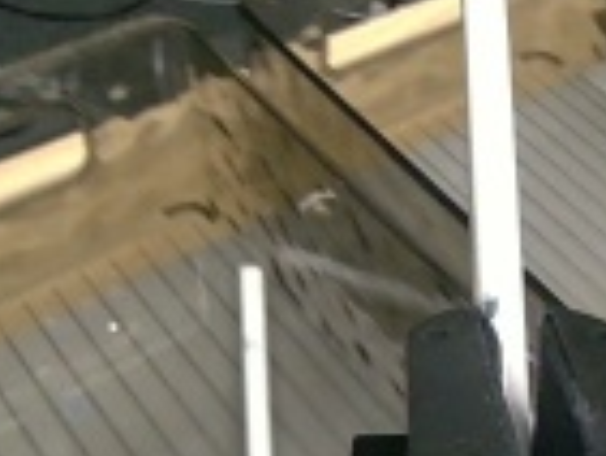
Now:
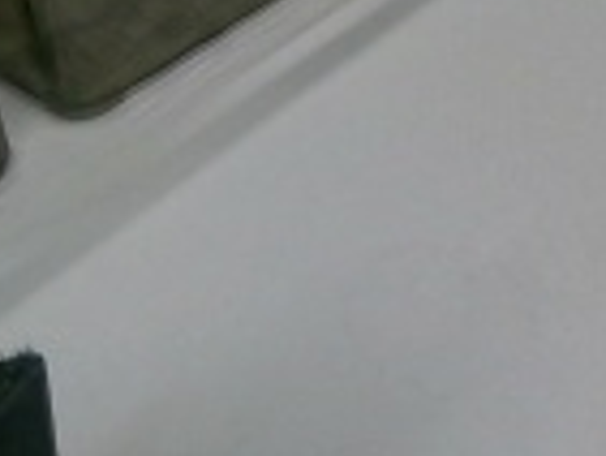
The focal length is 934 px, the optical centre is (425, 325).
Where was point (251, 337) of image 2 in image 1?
out of view
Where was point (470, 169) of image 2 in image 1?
out of view
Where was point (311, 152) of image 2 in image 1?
out of view
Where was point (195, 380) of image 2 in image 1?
out of view
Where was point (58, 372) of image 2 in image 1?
out of view
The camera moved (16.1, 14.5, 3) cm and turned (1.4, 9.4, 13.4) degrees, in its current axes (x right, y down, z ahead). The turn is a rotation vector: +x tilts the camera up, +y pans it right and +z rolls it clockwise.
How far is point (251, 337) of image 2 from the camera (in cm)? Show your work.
Same point in image 1: out of view, so can't triangulate
Depth ≈ 18.2 cm
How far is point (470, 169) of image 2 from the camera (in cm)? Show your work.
Same point in image 1: out of view, so can't triangulate
Depth ≈ 21.9 cm
